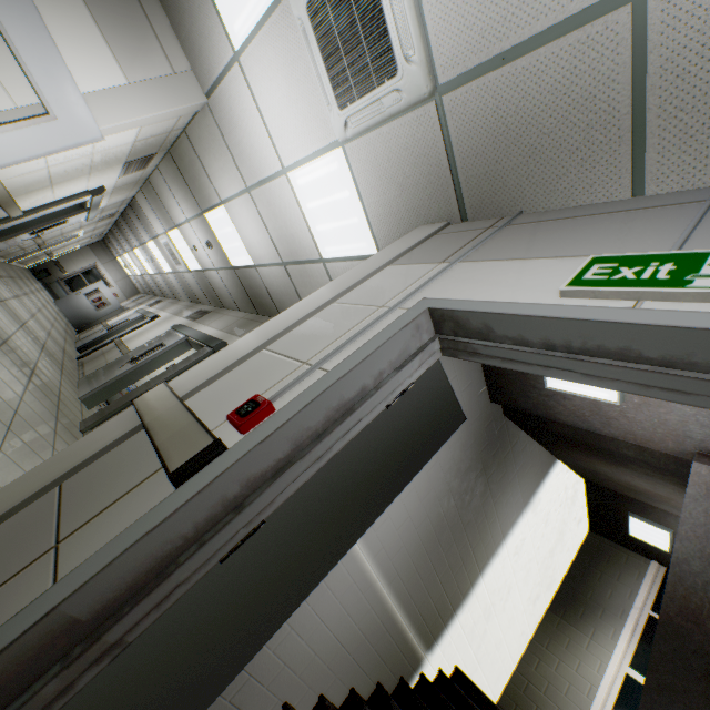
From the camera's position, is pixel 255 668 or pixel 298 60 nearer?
pixel 255 668

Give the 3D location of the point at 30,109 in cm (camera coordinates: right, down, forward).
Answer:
(-291, -220, 318)

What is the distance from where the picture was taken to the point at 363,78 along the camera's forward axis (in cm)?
240

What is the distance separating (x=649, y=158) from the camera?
1.64 m

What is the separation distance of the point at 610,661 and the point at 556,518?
1.89 metres

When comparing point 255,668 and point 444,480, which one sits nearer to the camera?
point 255,668

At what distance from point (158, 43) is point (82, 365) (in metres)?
7.91

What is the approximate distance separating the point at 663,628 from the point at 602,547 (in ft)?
14.2

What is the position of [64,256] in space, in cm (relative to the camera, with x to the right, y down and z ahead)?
(-1402, -474, 1716)

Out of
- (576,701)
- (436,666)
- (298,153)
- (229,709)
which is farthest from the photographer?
(576,701)

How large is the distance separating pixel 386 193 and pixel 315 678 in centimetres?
376

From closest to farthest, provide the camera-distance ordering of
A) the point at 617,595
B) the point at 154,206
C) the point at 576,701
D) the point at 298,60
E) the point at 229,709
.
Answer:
the point at 229,709 < the point at 298,60 < the point at 576,701 < the point at 617,595 < the point at 154,206

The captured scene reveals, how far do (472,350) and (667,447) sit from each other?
208cm

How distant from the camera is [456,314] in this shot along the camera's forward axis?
1409 millimetres

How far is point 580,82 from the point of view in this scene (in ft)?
5.47

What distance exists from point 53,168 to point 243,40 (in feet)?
9.24

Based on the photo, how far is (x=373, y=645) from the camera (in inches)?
118

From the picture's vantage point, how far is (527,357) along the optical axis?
1.25 metres

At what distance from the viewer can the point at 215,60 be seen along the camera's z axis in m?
3.50

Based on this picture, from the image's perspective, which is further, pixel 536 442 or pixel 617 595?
pixel 617 595

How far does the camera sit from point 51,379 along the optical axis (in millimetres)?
5594

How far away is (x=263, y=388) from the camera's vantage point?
4.88 ft

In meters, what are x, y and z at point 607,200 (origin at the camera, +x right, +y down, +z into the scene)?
(1.31, -0.81, 1.85)
